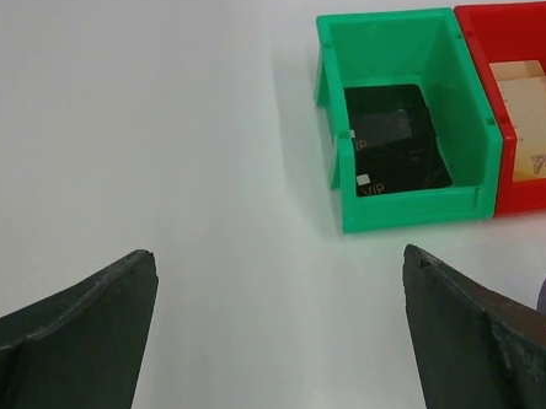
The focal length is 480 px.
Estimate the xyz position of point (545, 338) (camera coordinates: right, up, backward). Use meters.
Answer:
(0.045, -0.022, -0.079)

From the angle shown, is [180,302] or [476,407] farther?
[180,302]

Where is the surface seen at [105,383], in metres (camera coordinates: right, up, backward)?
(-0.037, -0.040, -0.106)

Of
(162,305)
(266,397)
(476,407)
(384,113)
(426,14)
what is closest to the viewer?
(476,407)

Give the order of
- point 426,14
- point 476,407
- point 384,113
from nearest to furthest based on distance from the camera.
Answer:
point 476,407
point 426,14
point 384,113

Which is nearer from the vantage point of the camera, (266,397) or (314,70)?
(266,397)

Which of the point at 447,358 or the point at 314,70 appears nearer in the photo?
the point at 447,358

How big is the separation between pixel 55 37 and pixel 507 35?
453 mm

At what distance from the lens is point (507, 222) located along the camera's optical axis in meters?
0.402

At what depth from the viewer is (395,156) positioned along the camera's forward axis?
1.393 feet

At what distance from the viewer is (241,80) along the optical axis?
1.562 ft

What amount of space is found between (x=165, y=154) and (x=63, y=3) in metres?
0.245

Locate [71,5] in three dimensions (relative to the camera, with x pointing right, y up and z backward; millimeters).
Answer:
(-225, 223, -531)

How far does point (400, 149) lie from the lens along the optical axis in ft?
1.404

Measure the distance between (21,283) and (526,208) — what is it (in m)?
0.406

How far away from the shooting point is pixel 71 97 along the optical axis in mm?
471

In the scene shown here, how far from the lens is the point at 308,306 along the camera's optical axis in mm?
373

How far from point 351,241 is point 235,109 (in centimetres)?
16.9

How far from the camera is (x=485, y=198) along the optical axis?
366mm

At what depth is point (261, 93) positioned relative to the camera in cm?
46.8

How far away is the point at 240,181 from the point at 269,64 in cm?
13.9

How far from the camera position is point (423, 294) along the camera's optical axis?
126 mm

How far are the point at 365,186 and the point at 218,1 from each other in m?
0.278
